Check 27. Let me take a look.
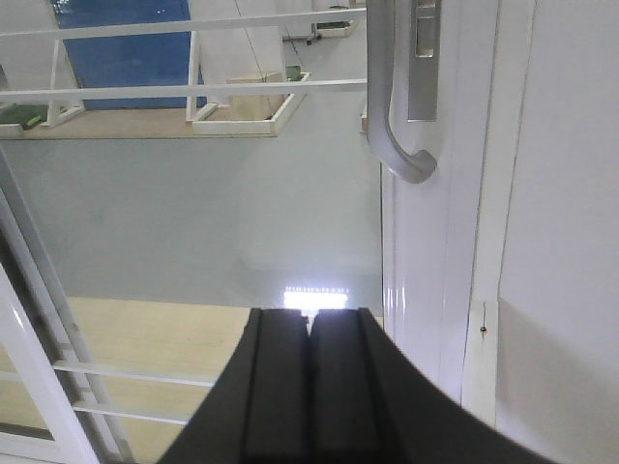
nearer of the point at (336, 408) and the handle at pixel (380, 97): the point at (336, 408)
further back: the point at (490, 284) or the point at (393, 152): the point at (490, 284)
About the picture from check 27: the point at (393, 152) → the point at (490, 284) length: 23.7 centimeters
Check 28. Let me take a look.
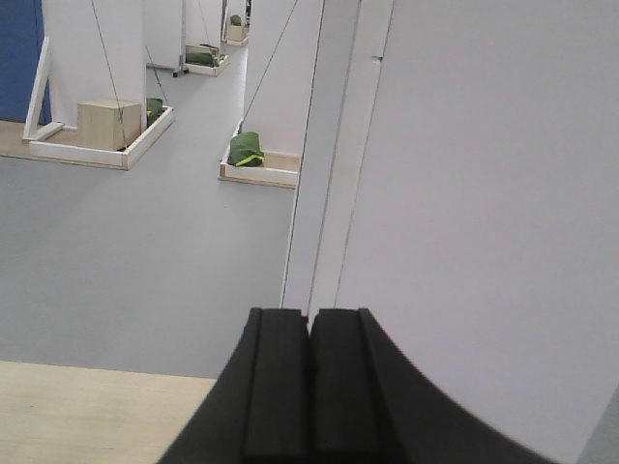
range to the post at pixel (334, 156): 50.3 centimeters
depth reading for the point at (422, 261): 56.4 centimeters
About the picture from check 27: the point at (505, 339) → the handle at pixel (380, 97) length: 37.8 centimeters
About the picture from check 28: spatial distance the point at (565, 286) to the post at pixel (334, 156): 32.6 centimeters
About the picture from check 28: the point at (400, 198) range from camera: 53.0 centimeters
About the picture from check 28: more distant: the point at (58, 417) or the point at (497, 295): the point at (58, 417)
